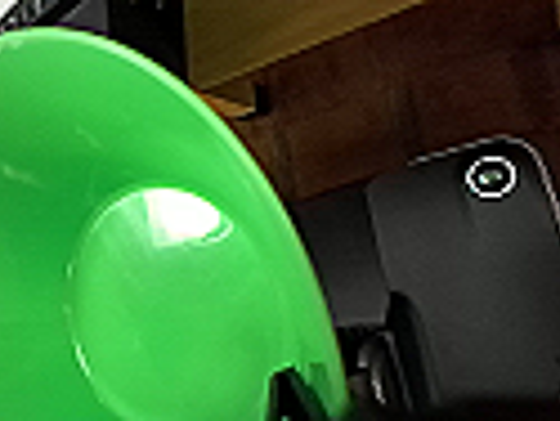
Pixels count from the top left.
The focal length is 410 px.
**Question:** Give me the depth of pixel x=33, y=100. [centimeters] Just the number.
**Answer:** 15.3

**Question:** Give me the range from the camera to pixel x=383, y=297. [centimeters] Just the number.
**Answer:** 62.0

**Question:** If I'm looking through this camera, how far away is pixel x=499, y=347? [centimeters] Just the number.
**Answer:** 52.9

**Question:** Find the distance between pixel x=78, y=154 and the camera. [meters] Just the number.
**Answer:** 0.175

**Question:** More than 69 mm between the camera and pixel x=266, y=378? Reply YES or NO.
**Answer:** YES

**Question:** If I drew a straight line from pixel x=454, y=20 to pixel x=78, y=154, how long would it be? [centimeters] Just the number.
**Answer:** 87.2

